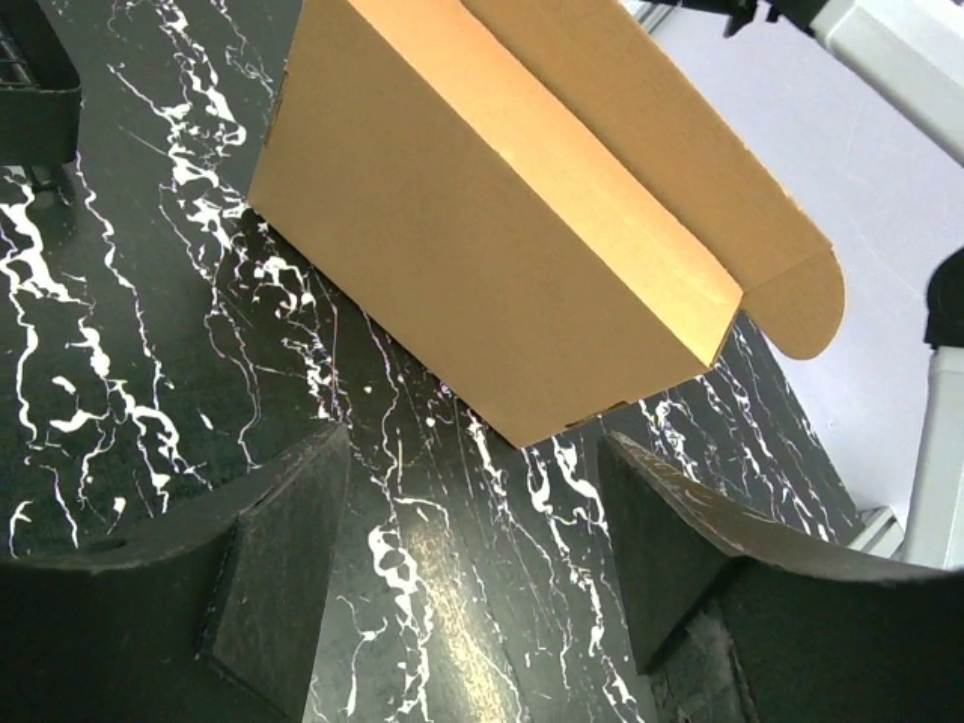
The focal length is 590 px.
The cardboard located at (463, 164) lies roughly 17.7 centimeters from the fingertips.
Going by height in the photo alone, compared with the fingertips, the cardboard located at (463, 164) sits higher.
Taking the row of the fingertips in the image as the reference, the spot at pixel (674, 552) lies below it.
